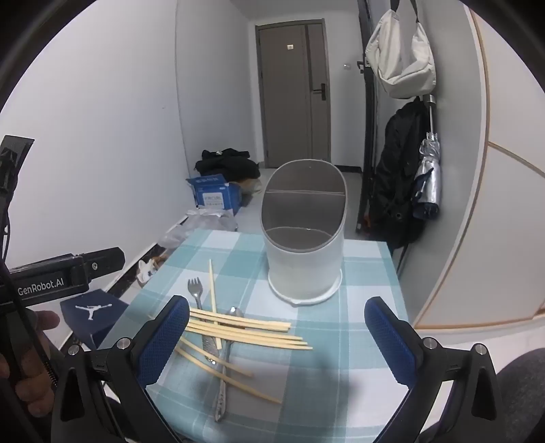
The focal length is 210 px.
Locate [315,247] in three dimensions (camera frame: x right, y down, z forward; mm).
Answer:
(42, 12, 229)

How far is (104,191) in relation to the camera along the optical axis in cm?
71.6

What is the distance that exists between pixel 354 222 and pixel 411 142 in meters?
0.915

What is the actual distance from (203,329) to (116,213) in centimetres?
91.1

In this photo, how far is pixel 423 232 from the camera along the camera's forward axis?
0.517 m

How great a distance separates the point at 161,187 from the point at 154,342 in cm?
125.4

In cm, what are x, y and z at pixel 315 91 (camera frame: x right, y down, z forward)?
(43.3, -168.2, 198.3)

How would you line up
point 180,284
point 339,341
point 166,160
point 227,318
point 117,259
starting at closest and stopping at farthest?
point 117,259
point 339,341
point 227,318
point 180,284
point 166,160

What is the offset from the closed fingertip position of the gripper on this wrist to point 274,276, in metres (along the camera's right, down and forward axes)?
(-0.006, 0.019, 0.161)

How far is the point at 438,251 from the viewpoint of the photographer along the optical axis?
41.7cm

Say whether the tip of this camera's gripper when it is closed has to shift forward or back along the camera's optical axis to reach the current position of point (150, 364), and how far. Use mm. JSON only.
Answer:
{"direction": "back", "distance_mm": 70}

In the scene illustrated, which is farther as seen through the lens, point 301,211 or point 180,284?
point 180,284

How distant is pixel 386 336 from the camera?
7.6cm

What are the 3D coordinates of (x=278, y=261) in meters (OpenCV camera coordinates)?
(0.001, 0.031, 0.258)

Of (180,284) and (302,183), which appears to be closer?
(302,183)

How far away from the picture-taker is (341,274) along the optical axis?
0.312m

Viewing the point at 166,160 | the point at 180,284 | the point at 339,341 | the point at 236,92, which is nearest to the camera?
the point at 339,341

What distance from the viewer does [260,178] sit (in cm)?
225.4

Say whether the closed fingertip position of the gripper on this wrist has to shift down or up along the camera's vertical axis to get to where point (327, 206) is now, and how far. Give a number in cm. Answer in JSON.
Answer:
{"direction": "up", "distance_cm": 7.5}

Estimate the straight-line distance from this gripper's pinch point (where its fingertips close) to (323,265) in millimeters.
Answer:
130

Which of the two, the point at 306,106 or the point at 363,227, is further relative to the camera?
the point at 306,106

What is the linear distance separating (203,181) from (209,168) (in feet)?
0.332

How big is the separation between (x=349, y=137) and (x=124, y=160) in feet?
7.401

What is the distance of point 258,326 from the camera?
261 millimetres

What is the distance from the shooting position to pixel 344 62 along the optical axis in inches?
66.03

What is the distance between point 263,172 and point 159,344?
2.528 metres

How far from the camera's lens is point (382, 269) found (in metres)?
0.334
